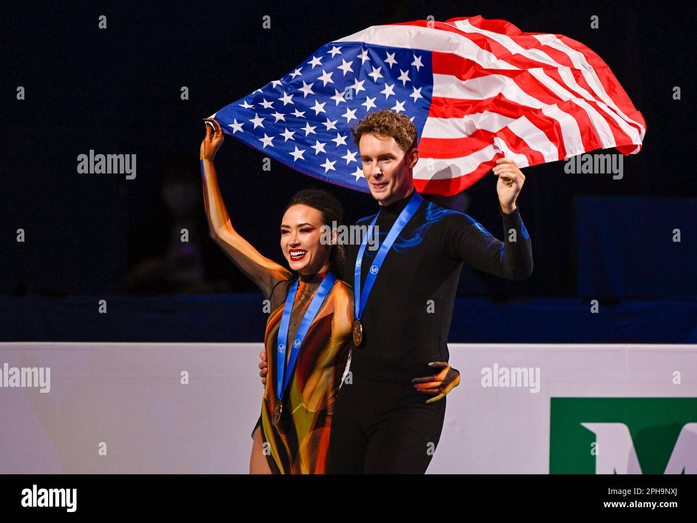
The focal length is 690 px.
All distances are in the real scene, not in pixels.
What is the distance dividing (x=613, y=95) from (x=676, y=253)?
105 centimetres

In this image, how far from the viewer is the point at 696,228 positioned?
13.6 ft

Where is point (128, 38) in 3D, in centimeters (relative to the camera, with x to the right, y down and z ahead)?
(-128, -130, 403)

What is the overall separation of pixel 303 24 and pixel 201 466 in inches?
104

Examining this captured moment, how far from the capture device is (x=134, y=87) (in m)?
4.02

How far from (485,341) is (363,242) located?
3.24 ft

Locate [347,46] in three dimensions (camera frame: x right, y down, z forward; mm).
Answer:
(-3, -1216, 3904)

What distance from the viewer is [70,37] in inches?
158

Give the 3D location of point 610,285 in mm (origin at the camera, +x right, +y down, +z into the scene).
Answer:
(1554, 141, 4088)

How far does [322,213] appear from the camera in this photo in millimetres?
3787

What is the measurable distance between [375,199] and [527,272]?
104 cm

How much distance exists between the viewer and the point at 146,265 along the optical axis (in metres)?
4.00

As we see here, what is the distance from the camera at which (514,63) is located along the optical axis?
149 inches

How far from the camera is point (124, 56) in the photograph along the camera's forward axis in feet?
13.2

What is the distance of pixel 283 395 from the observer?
3.71 meters

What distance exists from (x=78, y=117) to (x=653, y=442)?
3853 mm

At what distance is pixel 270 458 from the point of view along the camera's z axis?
382 centimetres
